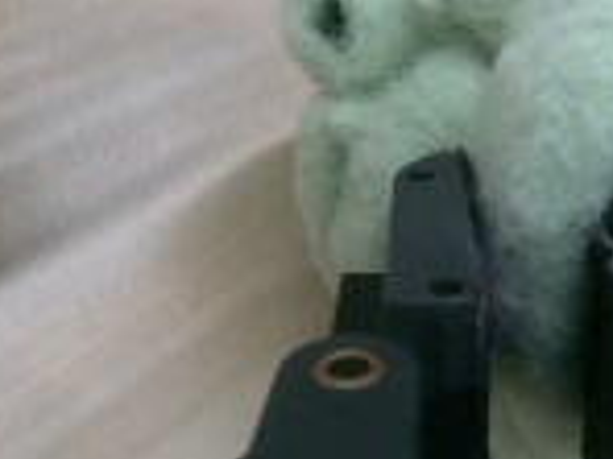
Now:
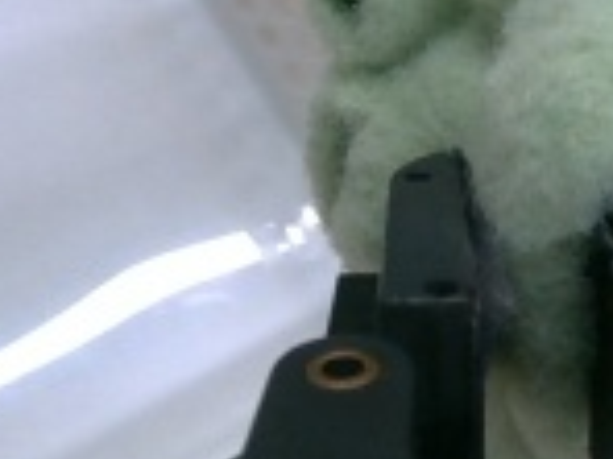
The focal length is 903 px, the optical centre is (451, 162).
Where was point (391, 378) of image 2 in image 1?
on the gripper
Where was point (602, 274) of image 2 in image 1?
on the gripper
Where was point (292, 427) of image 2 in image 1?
on the gripper
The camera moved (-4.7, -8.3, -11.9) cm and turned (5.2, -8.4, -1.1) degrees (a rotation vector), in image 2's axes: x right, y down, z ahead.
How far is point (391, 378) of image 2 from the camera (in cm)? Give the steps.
Match in image 1: it moves with the camera, so can't triangulate
Depth by eye ≈ 6.6 cm
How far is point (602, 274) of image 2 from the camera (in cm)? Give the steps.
Match in image 1: it moves with the camera, so can't triangulate
Depth by eye ≈ 8.7 cm
